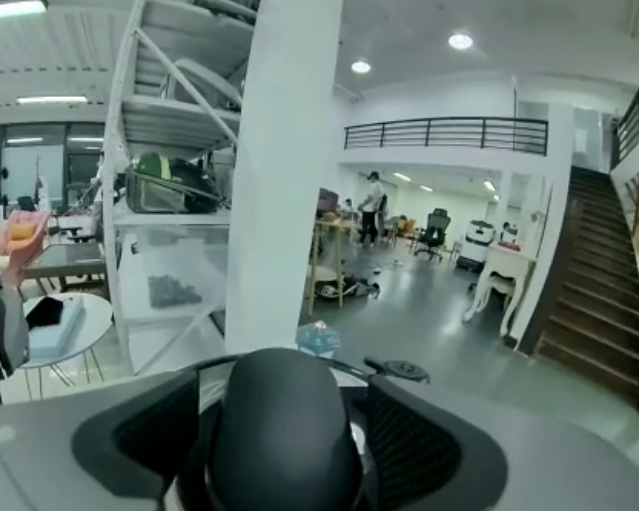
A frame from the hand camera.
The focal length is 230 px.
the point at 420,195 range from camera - 828.1 centimeters
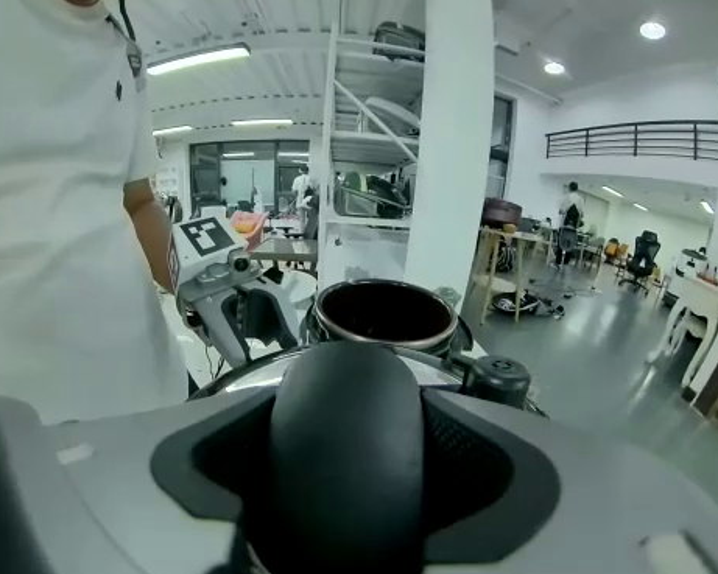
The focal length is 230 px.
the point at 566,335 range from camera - 164.3 centimeters
